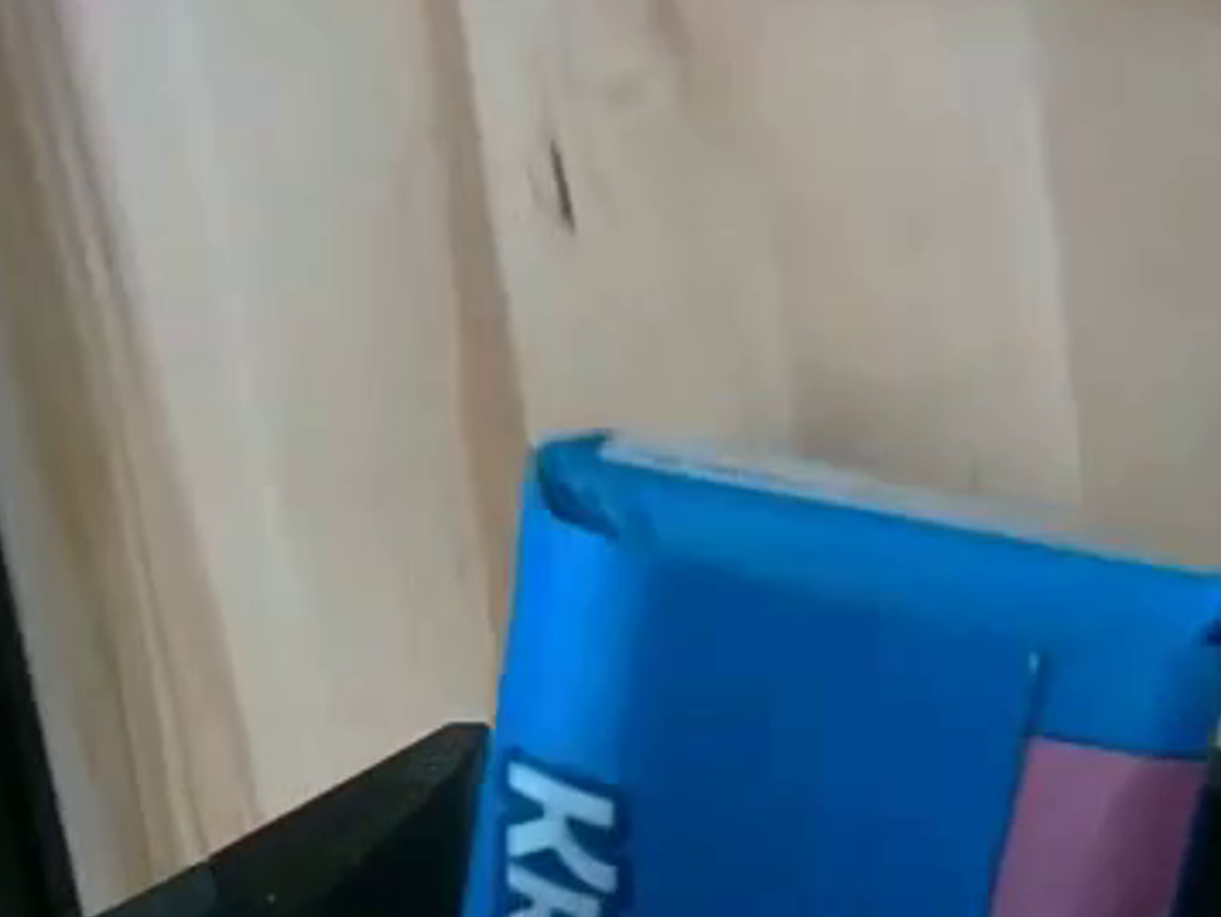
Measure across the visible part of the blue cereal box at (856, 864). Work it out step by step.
Actual size ≈ 3.9 cm
Edge pixels: (481, 808), (1168, 912)
Size in the image = √((1168 - 481)² + (912 - 808)²) = 695 px
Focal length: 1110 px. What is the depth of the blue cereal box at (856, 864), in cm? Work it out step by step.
Depth = focal length · actual size / size in the image = 1110 · 3.9 / 695 = 6.2 cm
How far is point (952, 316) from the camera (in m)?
0.172
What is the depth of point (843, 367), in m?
0.174
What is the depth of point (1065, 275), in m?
0.170
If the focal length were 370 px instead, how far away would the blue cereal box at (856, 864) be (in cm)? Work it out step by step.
Depth = focal length · actual size / size in the image = 370 · 3.9 / 695 = 2.1 cm
